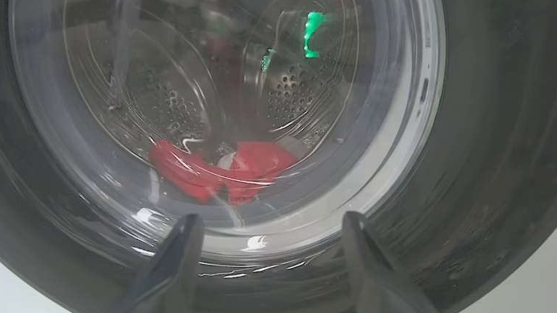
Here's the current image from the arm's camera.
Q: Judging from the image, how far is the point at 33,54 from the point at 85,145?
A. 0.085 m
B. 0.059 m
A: A
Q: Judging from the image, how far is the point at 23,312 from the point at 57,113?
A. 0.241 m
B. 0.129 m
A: A
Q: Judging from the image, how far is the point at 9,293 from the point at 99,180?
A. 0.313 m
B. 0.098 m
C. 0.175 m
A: C
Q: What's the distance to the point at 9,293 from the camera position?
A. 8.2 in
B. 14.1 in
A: B
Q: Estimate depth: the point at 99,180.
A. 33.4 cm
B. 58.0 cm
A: A
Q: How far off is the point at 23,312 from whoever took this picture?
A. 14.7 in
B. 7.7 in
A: A
